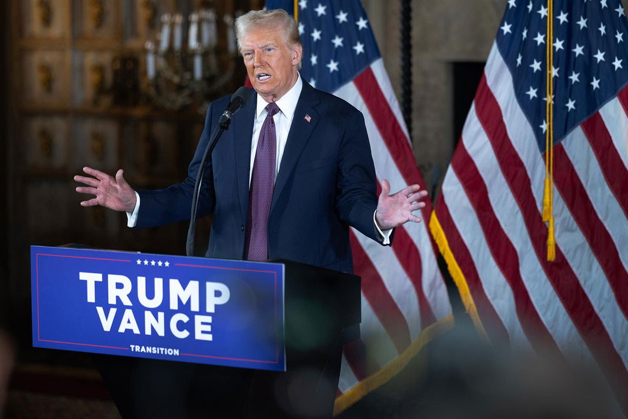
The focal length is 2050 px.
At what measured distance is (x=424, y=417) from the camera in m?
9.38

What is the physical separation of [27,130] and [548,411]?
21.8ft

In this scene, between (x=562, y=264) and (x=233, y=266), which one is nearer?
(x=233, y=266)

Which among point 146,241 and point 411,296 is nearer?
point 411,296

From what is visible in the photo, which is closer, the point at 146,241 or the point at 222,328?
the point at 222,328

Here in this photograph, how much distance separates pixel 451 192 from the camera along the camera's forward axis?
867cm

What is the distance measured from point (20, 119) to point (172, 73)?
2397mm

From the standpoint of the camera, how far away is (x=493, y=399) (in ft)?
31.7

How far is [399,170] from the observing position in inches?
352

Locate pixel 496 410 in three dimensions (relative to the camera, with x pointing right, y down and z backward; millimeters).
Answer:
(837, 923, -9432)

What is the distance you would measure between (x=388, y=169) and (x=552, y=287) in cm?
98

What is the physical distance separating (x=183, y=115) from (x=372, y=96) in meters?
5.23

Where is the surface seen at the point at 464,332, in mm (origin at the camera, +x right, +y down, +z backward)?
(800, 656, -10922)

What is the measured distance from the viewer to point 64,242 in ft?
49.3

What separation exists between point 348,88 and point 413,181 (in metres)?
0.52

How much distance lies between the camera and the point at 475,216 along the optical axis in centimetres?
861

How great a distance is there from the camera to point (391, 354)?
346 inches

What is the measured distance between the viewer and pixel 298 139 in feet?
19.8

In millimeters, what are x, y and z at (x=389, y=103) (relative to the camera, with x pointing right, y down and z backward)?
(331, -468, -9023)

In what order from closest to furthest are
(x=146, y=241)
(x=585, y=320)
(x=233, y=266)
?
(x=233, y=266)
(x=585, y=320)
(x=146, y=241)

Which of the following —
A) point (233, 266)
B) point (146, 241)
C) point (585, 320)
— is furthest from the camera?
point (146, 241)

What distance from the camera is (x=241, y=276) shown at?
4.58 metres

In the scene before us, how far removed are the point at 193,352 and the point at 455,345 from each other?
20.2 ft
